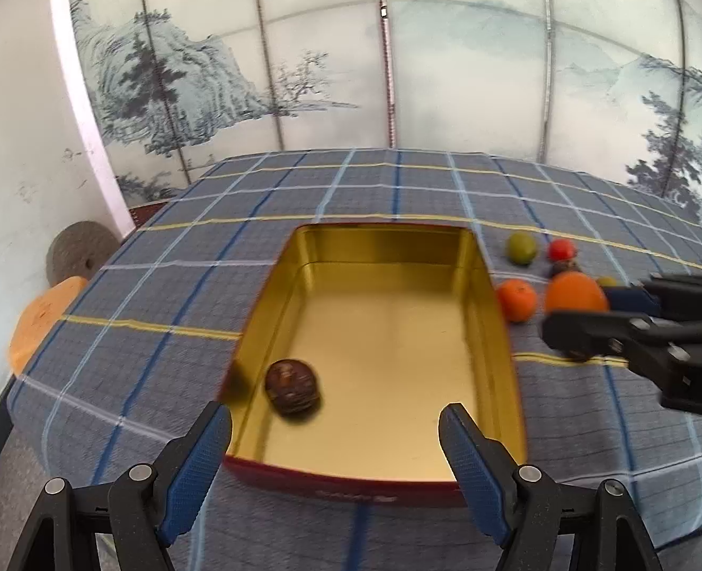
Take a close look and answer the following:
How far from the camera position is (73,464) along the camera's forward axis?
0.167 metres

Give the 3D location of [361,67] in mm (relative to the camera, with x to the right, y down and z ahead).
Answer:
(42, -682, 849)

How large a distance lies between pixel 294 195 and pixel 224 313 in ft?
0.867

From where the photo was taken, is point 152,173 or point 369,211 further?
point 152,173

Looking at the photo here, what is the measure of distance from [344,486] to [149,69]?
1.589m

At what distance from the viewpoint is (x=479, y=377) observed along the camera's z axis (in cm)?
22.5

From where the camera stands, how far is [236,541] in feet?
0.464

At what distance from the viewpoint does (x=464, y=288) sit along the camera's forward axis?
299mm

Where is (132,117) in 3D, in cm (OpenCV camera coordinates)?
(-99.7, -82.4, 112.1)

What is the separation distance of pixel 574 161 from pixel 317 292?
3.330 ft

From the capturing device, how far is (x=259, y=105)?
110.3 cm

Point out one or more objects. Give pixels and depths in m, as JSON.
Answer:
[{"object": "open tin", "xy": [502, 352], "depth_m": 0.196}, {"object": "ink landscape", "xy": [184, 81], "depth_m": 1.027}]

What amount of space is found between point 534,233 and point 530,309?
18.4cm

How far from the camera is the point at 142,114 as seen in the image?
111.3 cm

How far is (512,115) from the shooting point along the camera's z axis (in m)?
0.818

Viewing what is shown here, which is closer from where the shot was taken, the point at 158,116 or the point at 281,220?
the point at 281,220

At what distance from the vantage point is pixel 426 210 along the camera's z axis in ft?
1.415

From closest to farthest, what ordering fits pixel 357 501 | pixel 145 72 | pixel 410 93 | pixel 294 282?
pixel 357 501, pixel 294 282, pixel 410 93, pixel 145 72
